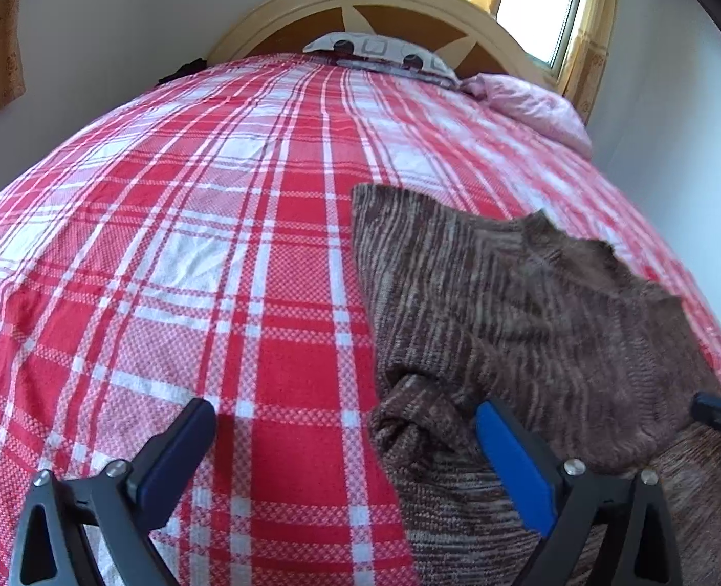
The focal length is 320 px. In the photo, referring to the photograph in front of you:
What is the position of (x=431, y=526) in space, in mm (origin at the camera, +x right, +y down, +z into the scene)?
(25, 78, 83)

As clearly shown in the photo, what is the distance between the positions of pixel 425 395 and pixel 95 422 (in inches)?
5.07

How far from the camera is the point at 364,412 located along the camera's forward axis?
11.6 cm

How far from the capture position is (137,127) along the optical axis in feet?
0.93

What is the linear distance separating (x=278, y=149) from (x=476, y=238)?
19.8 cm

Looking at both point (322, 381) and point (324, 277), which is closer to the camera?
point (322, 381)

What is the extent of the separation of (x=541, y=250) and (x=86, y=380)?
29.7 centimetres

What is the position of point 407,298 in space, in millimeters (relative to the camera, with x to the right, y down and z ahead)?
(21, 2, 139)

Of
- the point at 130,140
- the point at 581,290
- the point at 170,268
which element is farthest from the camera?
the point at 130,140

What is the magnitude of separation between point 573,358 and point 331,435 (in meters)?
0.15

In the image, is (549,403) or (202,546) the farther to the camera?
(549,403)

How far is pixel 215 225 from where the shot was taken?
176mm

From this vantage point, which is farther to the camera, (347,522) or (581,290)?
(581,290)

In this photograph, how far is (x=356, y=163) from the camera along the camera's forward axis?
26.5cm

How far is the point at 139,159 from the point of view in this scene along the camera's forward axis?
22.0cm

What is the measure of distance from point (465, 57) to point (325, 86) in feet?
3.46

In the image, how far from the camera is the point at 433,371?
114 millimetres

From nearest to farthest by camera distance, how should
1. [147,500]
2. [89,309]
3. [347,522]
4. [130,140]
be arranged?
[147,500] → [347,522] → [89,309] → [130,140]

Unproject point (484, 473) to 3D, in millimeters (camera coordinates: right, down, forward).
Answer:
(48, 67, 98)

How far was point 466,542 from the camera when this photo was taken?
0.256ft

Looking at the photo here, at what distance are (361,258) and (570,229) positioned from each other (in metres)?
0.28

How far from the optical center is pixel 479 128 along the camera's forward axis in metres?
0.58

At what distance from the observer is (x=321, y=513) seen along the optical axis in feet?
0.28
